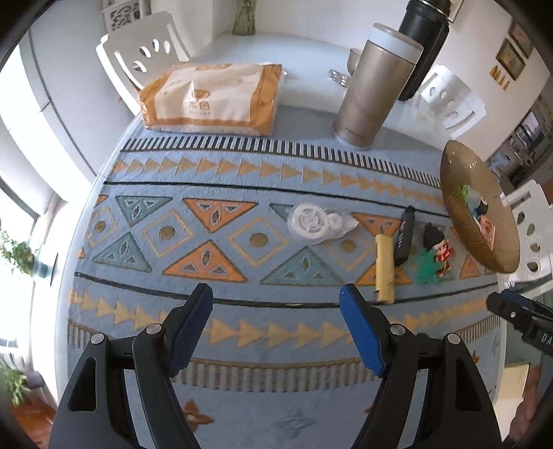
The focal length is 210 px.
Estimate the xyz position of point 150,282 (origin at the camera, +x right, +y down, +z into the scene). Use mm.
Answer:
(-124, 52, 182)

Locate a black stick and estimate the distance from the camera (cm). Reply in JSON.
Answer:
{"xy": [404, 235], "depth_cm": 21.8}

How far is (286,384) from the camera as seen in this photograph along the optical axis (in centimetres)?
15.9

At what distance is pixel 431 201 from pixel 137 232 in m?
0.42

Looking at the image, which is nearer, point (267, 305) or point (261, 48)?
point (267, 305)

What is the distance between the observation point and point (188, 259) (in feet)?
0.65

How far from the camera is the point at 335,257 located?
0.22 metres

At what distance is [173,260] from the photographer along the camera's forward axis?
0.20 m

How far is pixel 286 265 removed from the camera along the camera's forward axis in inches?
8.24

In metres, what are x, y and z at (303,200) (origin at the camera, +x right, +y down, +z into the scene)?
(0.035, -0.035, 0.243)

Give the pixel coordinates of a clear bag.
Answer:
[320,223]

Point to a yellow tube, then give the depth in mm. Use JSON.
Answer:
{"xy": [384, 268], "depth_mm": 208}

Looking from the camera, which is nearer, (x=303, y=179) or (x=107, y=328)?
(x=107, y=328)

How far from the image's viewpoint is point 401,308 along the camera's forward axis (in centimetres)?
20.2

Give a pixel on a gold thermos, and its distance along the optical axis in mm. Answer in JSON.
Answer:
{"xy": [370, 90], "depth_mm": 205}

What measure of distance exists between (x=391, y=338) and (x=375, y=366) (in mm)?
13

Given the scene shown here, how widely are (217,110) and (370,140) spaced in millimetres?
224

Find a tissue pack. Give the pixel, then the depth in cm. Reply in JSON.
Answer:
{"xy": [211, 100], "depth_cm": 22.1}

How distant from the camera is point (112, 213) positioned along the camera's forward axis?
0.671 ft

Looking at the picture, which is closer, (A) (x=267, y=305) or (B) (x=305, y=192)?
(A) (x=267, y=305)

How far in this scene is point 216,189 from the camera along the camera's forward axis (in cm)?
23.5

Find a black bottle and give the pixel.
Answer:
[423,38]

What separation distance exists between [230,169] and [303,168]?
0.306ft
